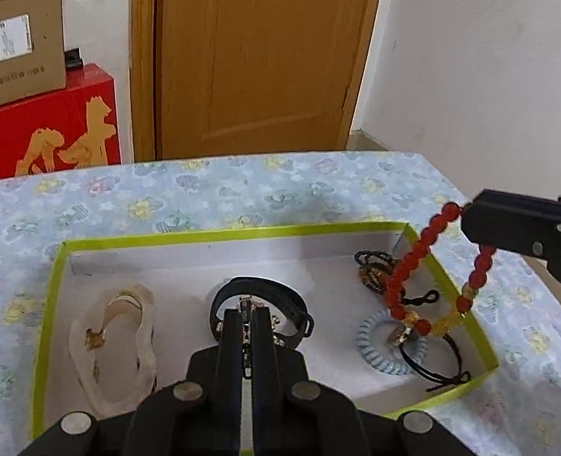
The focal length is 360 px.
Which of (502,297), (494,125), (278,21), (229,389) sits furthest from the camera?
(494,125)

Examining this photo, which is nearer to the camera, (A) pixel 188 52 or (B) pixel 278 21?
(A) pixel 188 52

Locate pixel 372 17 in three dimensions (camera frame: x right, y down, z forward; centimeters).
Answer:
(36.2, -78.4, 116.3)

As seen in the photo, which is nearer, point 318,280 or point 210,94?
point 318,280

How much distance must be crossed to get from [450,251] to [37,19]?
0.731 metres

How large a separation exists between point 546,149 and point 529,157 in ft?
0.237

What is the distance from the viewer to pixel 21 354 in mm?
179

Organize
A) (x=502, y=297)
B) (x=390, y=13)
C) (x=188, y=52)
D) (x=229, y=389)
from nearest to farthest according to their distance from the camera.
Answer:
1. (x=229, y=389)
2. (x=502, y=297)
3. (x=188, y=52)
4. (x=390, y=13)

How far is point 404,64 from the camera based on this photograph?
1.255 metres

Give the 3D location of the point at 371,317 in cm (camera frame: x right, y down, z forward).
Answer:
(6.6, 6.3, 24.7)

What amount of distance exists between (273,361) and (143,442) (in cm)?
4.2

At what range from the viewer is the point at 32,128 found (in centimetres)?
56.3

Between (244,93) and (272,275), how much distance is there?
2.907ft

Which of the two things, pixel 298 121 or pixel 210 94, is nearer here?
pixel 210 94

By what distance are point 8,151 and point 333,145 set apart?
4.023 feet

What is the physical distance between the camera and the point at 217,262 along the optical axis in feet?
0.876

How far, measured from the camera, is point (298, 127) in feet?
4.231

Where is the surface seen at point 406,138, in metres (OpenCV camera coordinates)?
(0.517, -0.357, 1.381)

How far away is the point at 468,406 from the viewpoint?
0.207 m

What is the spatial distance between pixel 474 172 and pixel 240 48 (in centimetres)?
91.9

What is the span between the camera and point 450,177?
1.283 m

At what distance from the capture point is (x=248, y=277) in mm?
247

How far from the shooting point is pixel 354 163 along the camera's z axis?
1.431 feet
